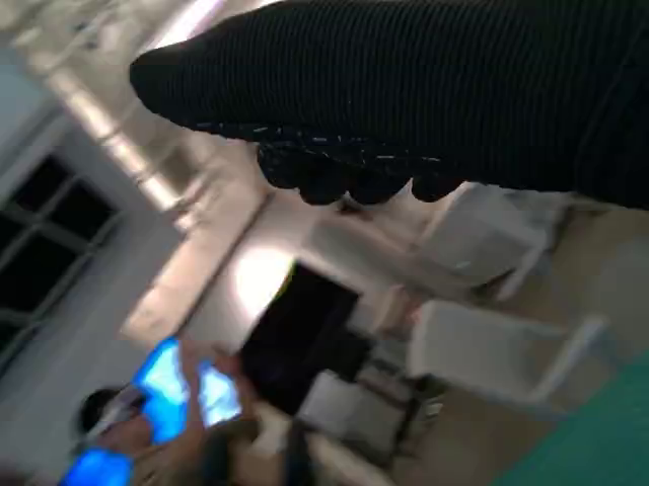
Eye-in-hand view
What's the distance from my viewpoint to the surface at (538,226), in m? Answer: 3.456 metres
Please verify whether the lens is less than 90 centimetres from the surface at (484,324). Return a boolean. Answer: False
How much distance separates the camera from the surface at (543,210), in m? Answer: 3.466 metres
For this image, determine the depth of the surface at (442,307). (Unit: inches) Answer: 49.4 inches
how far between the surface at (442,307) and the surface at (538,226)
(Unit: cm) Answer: 266.5 centimetres
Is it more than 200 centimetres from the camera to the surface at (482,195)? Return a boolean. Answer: True
